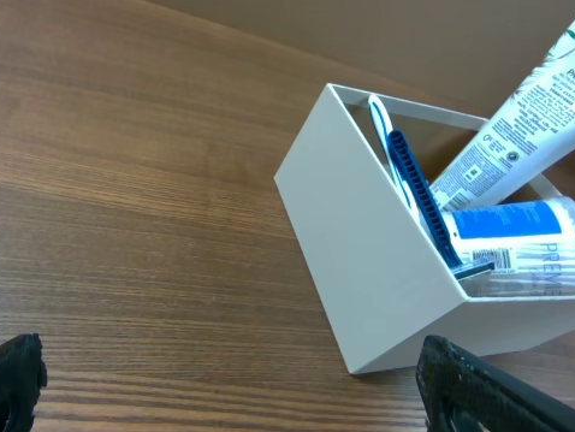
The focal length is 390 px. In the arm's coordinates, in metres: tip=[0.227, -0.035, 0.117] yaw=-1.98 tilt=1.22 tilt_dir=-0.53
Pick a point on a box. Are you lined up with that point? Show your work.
Box: at (393, 299)
Going straight down, the gripper lands: below the image
Error right in the image ≈ 0.120 m
Error up in the image ≈ 0.077 m
Image right, in the arm's axes = (cos(yaw), sin(yaw)) = (cos(-1.98), sin(-1.98)) = (-0.398, -0.917)
Image up, in the arm's axes = (-sin(yaw), cos(yaw)) = (0.917, -0.398)
Move = error right * image right + error up * image up = 0.120 * (-0.398, -0.917) + 0.077 * (0.917, -0.398) = (0.023, -0.141) m
Target = tip + move = (0.227, -0.035) + (0.023, -0.141) = (0.250, -0.176) m
Length of the move = sqrt(0.023^2 + (-0.141)^2) = 0.143 m
Lined up (within 0.02 m)? 0.143 >= 0.02, so no
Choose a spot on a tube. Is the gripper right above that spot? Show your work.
Tube: at (559, 108)
Going straight down, the gripper lands: below the image
Error right in the image ≈ 0.235 m
Error up in the image ≈ 0.202 m
Image right, in the arm's axes = (cos(yaw), sin(yaw)) = (cos(-1.98), sin(-1.98)) = (-0.398, -0.917)
Image up, in the arm's axes = (-sin(yaw), cos(yaw)) = (0.917, -0.398)
Move = error right * image right + error up * image up = 0.235 * (-0.398, -0.917) + 0.202 * (0.917, -0.398) = (0.092, -0.296) m
Target = tip + move = (0.227, -0.035) + (0.092, -0.296) = (0.319, -0.331) m
Length of the move = sqrt(0.092^2 + (-0.296)^2) = 0.310 m
Lined up (within 0.02 m)? 0.310 >= 0.02, so no
